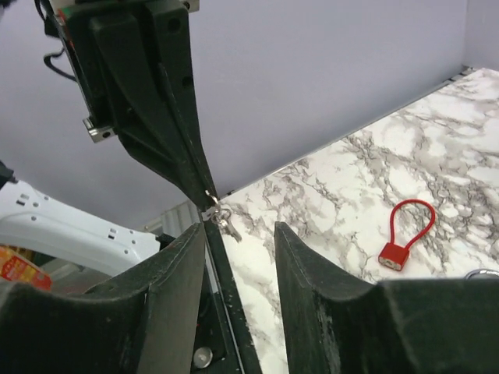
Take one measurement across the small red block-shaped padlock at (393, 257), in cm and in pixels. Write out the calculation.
Actual size ≈ 3.3 cm
Edges: (389, 266), (398, 246)
Size in the image = √((398 - 389)² + (266 - 246)²) = 22 px
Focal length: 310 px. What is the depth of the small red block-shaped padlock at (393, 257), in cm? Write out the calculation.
Depth = focal length · actual size / size in the image = 310 · 3.3 / 22 = 46.5 cm
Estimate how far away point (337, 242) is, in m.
0.51
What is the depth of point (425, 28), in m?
0.68
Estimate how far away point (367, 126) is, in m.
0.70
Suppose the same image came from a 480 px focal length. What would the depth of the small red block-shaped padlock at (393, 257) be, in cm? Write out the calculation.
Depth = focal length · actual size / size in the image = 480 · 3.3 / 22 = 72.0 cm
